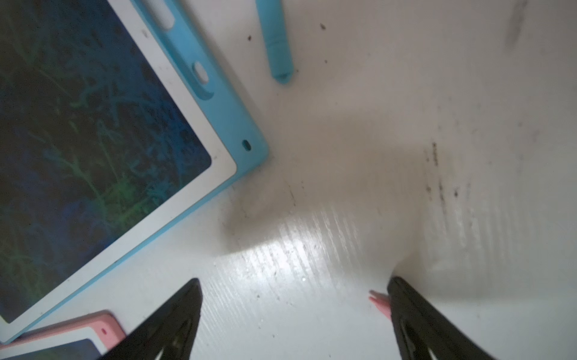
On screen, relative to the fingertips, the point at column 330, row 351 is lower.
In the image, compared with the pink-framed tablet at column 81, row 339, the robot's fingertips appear higher.
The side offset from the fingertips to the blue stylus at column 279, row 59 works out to 0.2 in to the left.
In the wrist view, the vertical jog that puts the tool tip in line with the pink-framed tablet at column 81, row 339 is 2.9 in down.
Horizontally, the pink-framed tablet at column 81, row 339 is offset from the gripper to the left.
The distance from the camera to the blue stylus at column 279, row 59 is 3.1 in.
